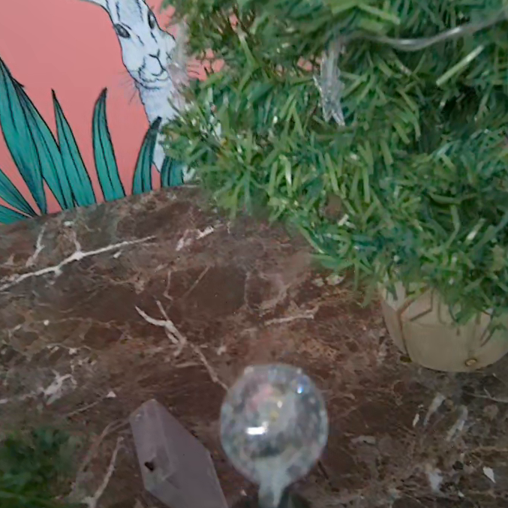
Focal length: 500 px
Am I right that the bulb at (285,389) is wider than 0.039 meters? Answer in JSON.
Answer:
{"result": false}
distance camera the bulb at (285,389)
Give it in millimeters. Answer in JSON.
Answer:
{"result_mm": 88}
